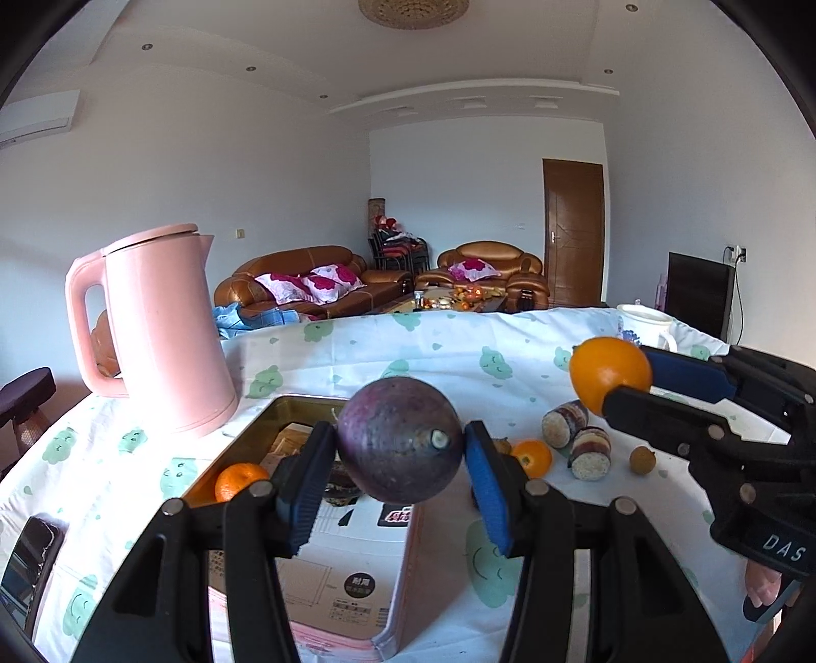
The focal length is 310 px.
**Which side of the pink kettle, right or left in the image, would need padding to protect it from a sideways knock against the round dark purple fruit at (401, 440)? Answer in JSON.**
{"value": "right"}

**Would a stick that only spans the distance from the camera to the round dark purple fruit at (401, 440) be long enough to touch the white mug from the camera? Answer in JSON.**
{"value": "no"}

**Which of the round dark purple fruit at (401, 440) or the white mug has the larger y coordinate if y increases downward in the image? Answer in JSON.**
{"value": "the round dark purple fruit"}

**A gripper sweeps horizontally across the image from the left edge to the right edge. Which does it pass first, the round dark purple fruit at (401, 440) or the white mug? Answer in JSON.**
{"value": "the round dark purple fruit"}

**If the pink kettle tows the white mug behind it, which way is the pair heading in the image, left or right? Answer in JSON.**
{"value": "left"}

